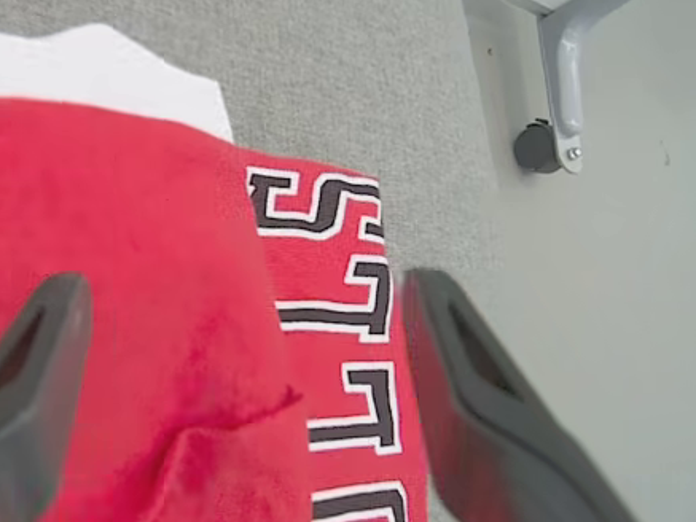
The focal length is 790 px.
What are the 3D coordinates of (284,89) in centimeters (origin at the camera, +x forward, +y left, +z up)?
(26.8, 2.2, 5.9)

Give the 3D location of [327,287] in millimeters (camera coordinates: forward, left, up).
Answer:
(222, 6, -7)

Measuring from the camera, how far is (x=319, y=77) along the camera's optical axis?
0.931 feet

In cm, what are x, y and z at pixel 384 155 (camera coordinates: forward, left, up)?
(29.5, -1.3, 3.9)

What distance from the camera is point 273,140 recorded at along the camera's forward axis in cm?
25.8

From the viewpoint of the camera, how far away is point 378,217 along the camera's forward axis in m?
0.245

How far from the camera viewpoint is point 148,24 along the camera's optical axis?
23.6cm

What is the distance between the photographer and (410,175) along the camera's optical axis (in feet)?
0.988

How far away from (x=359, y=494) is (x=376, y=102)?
0.151m

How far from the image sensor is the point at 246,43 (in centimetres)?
26.3

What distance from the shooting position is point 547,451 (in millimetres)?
80

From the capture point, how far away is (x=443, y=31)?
0.349 metres

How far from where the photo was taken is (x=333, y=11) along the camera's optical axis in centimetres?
30.0
